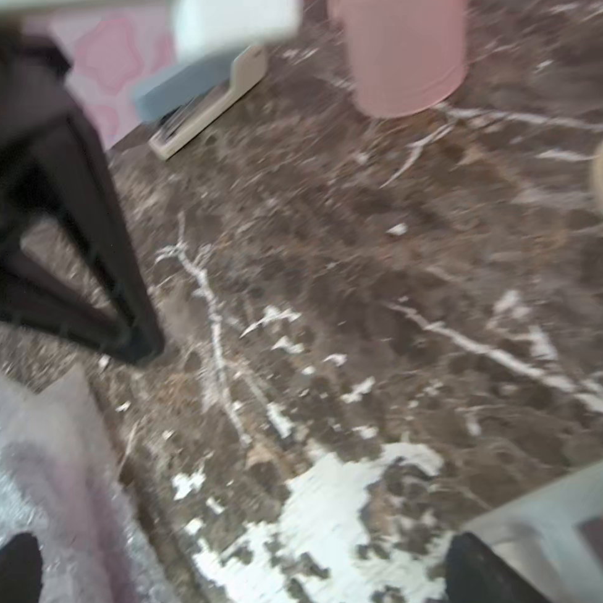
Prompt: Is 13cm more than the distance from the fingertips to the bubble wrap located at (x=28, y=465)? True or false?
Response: False.

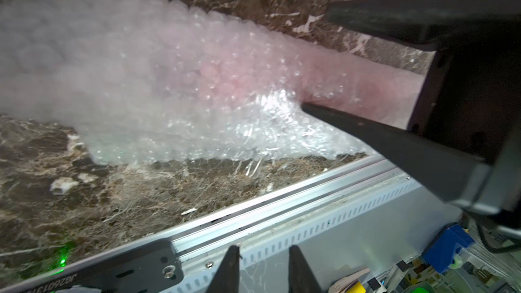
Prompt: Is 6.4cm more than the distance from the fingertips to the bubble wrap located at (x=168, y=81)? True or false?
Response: False.

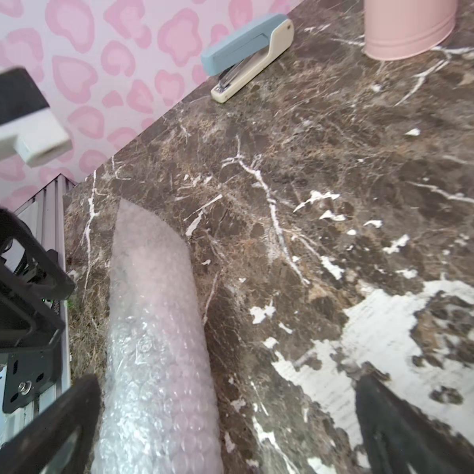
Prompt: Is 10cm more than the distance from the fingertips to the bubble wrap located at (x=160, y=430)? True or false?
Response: True.

